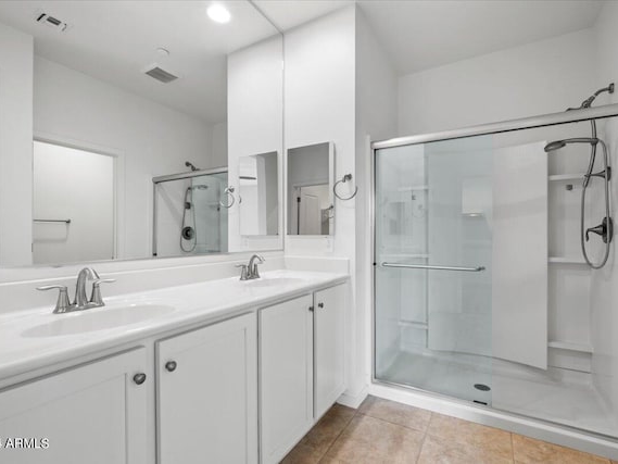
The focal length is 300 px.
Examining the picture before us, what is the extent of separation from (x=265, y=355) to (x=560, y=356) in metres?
2.24

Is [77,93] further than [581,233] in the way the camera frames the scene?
No

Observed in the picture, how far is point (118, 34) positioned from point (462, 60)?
8.61 feet

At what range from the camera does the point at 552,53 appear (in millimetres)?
2302

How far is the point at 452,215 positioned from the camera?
2.05 meters

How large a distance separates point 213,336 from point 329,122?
157cm

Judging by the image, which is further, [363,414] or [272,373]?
[363,414]

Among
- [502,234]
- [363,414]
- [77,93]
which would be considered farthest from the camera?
[502,234]

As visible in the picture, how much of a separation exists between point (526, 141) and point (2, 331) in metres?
2.90

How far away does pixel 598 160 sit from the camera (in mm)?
1870

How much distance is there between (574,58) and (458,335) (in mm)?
2268

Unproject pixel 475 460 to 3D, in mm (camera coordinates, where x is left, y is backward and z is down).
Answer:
(-821, -1464, 1125)

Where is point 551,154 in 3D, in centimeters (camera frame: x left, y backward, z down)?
(-180, -219, -57)

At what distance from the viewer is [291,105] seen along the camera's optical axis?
7.26ft

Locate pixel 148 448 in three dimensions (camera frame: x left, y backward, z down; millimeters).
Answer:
(434, -832, 585)

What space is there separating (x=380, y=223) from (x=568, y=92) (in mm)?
1783

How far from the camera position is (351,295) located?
197 cm

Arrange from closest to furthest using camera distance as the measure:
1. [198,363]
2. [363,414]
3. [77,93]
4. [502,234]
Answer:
1. [198,363]
2. [77,93]
3. [363,414]
4. [502,234]

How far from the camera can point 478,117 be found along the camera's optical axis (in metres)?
2.58

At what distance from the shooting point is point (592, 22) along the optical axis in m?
2.11

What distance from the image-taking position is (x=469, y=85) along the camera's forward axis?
8.58 feet

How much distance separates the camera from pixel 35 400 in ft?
2.10
